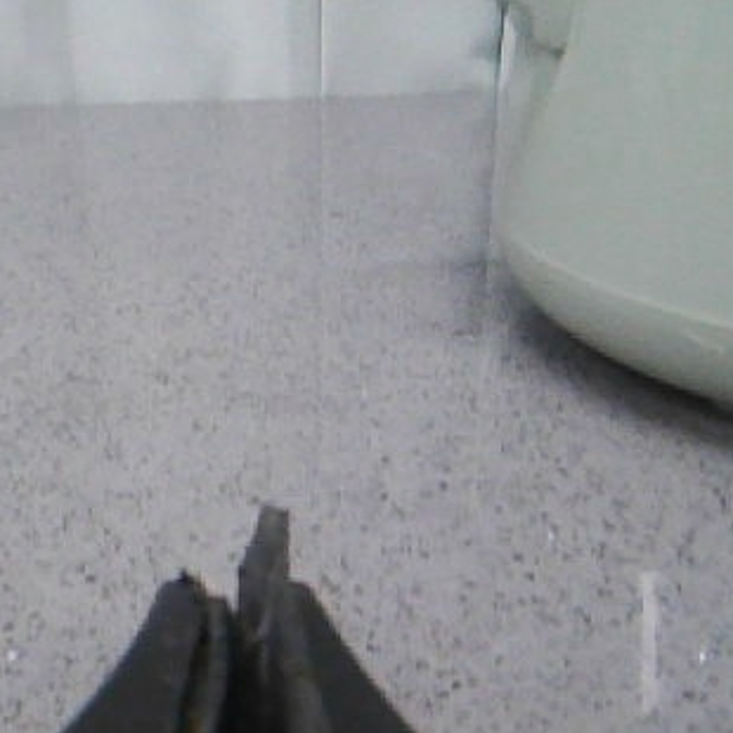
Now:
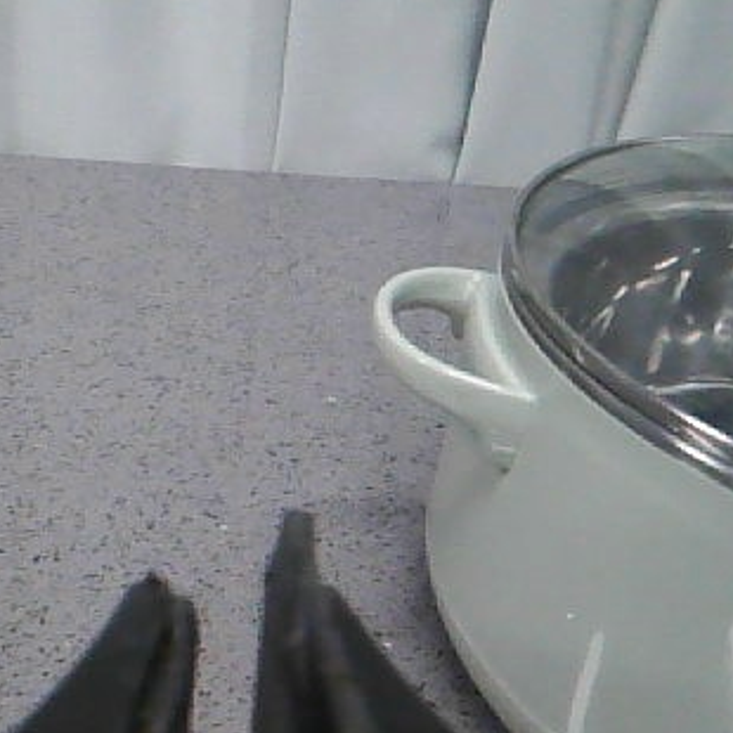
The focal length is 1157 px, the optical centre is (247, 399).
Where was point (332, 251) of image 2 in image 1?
[383, 134]
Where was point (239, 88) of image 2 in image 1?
[281, 16]
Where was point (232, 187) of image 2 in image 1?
[283, 108]
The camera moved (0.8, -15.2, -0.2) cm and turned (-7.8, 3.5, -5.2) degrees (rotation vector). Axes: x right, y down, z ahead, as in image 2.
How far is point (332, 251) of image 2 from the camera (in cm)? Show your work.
Same point in image 1: (383, 134)
Lens distortion: small
Without the rotation = (383, 134) rotated by (7.8, -3.5, 5.2) degrees = (347, -25)
Disparity in y = -25 − 251 = -276 px
Pixels from centre = -25 − 399 = -424 px
Depth = (focal length × move down − pixels from centre × move ahead) ÷ disparity = (1157 × (-15.2) − (-424) × (-0.2)) ÷ (-276) = (-17586.4 − 84.8) ÷ (-276) = -17671.2 ÷ (-276) = 64.0 cm
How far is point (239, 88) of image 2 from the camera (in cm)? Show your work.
Same point in image 1: (281, 16)
Lens distortion: small
Without the rotation = (281, 16) rotated by (7.8, -3.5, 5.2) degrees = (254, -166)
Disparity in y = -166 − 88 = -254 px
Pixels from centre = -166 − 399 = -565 px
Depth = (focal length × move down − pixels from centre × move ahead) ÷ disparity = (1157 × (-15.2) − (-565) × (-0.2)) ÷ (-254) = (-17586.4 − 113) ÷ (-254) = -17699.4 ÷ (-254) = 69.7 cm
